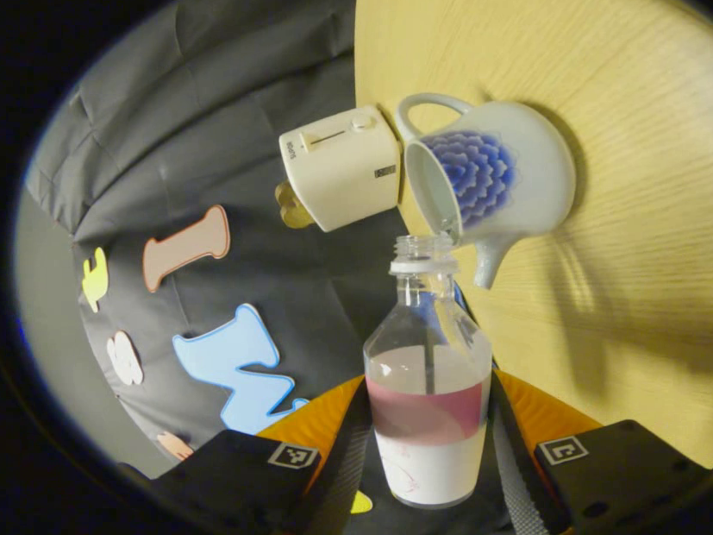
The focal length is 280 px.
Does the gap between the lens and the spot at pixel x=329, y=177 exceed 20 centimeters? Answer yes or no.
yes
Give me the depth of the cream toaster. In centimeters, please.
Depth: 36.3 centimeters.
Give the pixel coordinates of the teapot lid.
I can't see the teapot lid here.
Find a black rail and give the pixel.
I don't see a black rail.
